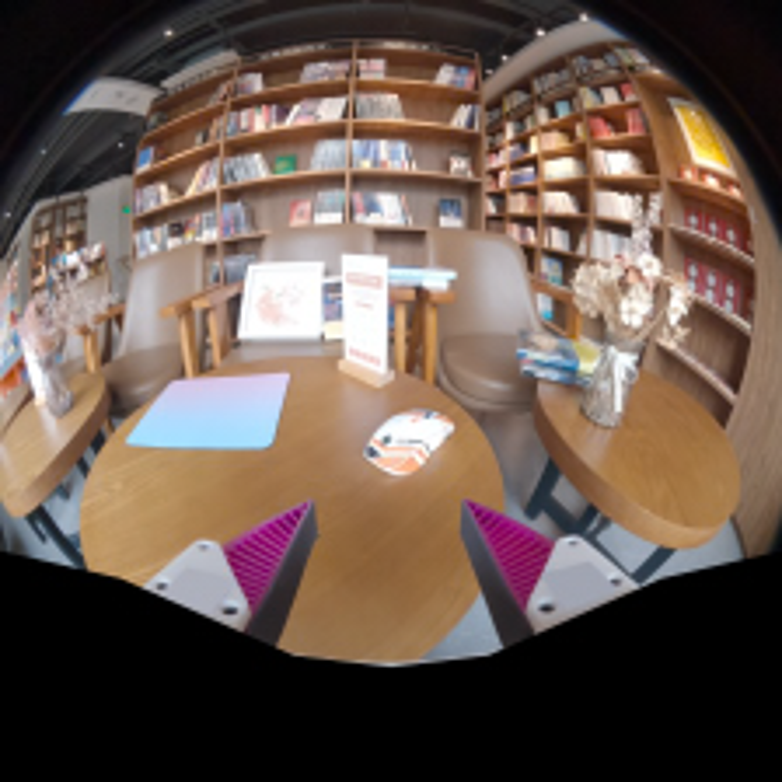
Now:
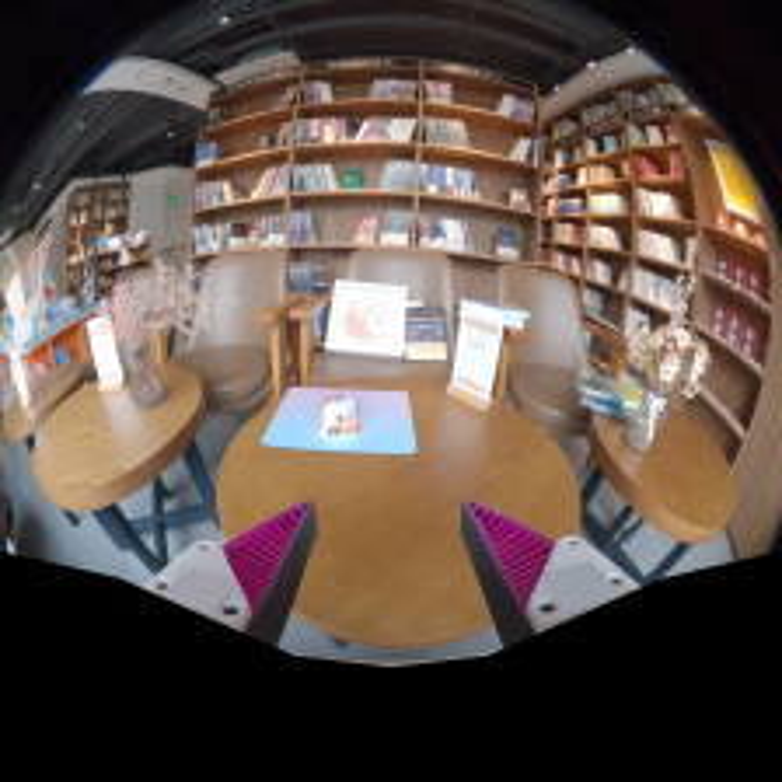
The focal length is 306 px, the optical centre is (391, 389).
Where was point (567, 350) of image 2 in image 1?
[515, 316]
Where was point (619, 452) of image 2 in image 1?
[576, 429]
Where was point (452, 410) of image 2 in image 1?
[339, 389]
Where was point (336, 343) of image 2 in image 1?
[250, 331]
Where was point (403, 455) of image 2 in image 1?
[251, 451]
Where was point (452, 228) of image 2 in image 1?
[388, 203]
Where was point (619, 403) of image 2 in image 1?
[574, 366]
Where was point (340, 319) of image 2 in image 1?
[253, 305]
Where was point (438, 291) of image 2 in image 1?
hidden
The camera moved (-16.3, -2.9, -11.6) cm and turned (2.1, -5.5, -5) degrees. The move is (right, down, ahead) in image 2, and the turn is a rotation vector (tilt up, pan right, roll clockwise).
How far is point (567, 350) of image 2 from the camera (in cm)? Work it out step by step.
Same point in image 1: (515, 316)
Lens distortion: too large to triangulate
Depth by eye: about 119.3 cm
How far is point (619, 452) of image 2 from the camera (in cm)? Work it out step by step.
Same point in image 1: (576, 429)
Lens distortion: too large to triangulate
Depth by eye: about 50.2 cm
